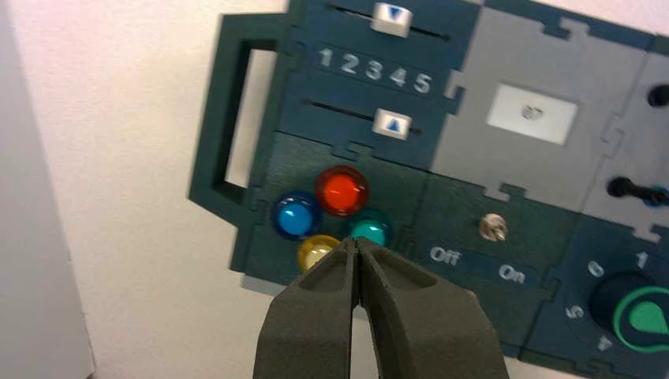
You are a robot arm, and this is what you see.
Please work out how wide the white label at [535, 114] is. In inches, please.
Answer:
Width-wise, the white label at [535, 114] comes in at 0.8 inches.
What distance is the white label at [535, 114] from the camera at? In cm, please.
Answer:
The white label at [535, 114] is at a depth of 17.0 centimeters.
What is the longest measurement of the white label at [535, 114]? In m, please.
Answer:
Measured end to end, the white label at [535, 114] is approximately 0.042 meters.
